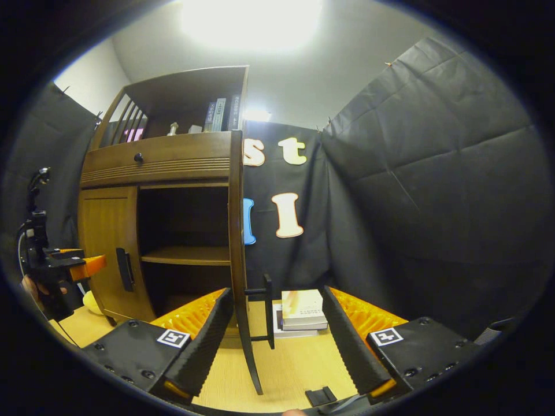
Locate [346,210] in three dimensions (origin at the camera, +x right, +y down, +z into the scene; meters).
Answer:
(0.387, 0.011, 0.988)

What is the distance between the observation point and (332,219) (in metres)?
1.094

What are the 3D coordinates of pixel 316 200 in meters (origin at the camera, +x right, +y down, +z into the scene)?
(0.267, -0.061, 1.249)

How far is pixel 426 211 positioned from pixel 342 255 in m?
0.571

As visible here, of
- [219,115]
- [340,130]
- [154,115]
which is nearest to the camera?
[219,115]

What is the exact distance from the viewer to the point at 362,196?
84.1 centimetres

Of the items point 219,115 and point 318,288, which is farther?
point 318,288

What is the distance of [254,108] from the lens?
1.417m

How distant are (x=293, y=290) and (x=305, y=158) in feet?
3.536

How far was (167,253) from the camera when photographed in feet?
1.505

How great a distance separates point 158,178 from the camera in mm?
400

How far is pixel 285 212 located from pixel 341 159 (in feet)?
1.698

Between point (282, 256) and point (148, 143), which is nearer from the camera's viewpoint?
point (148, 143)

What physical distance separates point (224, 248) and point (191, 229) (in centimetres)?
21.4

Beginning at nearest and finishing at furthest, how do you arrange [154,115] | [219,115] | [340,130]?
[219,115], [154,115], [340,130]

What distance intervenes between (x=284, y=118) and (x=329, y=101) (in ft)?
1.575

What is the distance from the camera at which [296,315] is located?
530 mm

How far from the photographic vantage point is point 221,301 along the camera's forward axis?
12.0cm

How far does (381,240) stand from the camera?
715 millimetres

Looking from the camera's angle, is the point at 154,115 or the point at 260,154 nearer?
the point at 154,115

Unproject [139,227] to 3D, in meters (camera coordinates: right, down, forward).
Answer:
(-0.371, 0.056, 0.398)

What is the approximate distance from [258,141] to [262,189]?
1.394ft

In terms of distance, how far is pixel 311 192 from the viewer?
4.189 ft
